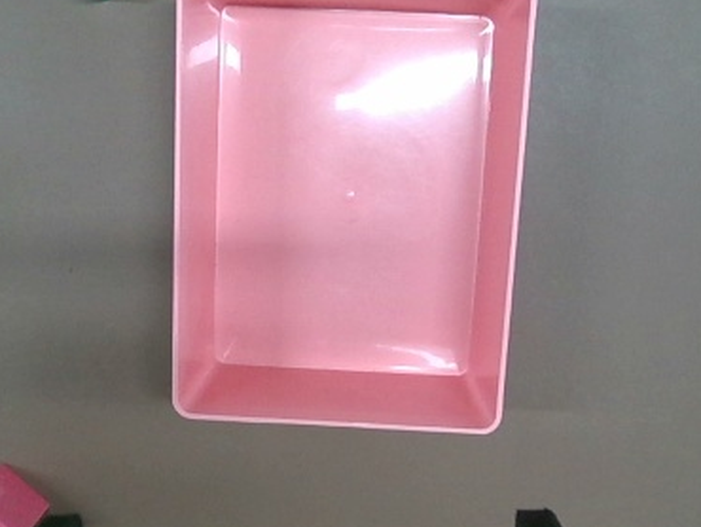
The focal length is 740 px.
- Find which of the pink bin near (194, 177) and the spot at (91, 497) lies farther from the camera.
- In this photo, of the pink bin near (194, 177) and the spot at (91, 497), the more distant one is the spot at (91, 497).
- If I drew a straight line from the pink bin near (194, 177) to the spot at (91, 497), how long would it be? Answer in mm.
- The estimated distance from the spot at (91, 497) to the pink bin near (194, 177) is 319 mm.
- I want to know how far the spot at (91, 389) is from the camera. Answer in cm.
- The depth of the spot at (91, 389) is 64.0 cm.
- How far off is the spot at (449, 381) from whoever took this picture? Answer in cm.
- From the lens, the spot at (449, 381) is about 62.0 cm away.
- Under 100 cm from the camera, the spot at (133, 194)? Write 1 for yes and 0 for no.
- 1
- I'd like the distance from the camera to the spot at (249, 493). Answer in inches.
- Along the camera's viewing axis, the spot at (249, 493) is 25.7 in out.
